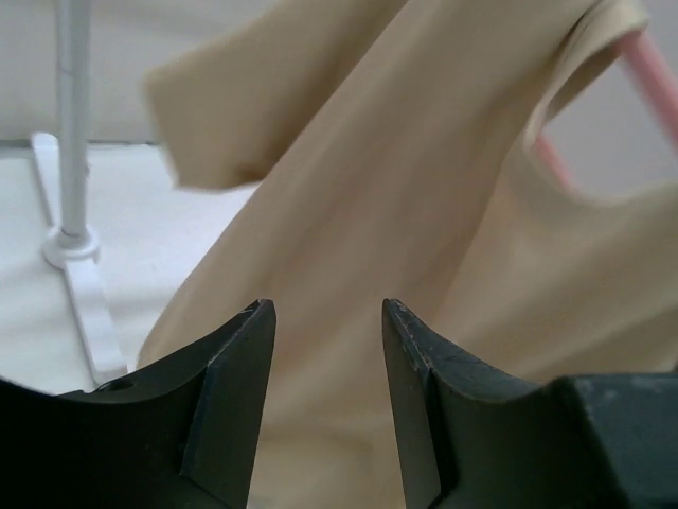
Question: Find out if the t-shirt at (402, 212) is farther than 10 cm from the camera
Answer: yes

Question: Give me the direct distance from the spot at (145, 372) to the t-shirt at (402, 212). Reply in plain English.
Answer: The distance separating the spot at (145, 372) and the t-shirt at (402, 212) is roughly 18.8 cm.

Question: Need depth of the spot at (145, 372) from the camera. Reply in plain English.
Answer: The spot at (145, 372) sits 8.2 cm from the camera.

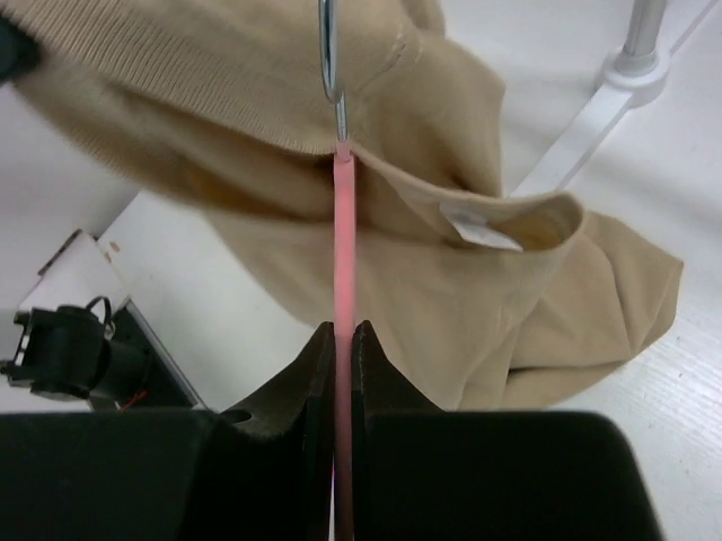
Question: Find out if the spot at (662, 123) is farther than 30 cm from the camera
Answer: yes

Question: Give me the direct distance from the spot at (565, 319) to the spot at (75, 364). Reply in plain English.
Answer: The distance separating the spot at (565, 319) and the spot at (75, 364) is roughly 44.4 cm.

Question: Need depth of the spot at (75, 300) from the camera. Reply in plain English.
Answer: The spot at (75, 300) sits 63.6 cm from the camera.

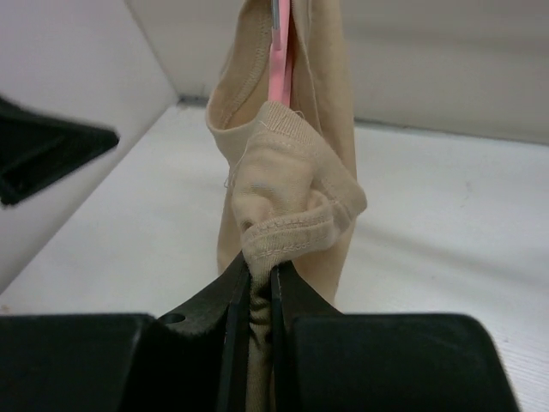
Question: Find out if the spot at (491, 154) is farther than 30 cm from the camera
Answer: yes

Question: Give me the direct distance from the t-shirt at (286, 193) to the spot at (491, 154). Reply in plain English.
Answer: The distance separating the t-shirt at (286, 193) and the spot at (491, 154) is roughly 67.8 cm.

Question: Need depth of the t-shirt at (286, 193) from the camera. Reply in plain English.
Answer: The t-shirt at (286, 193) sits 12.9 cm from the camera.

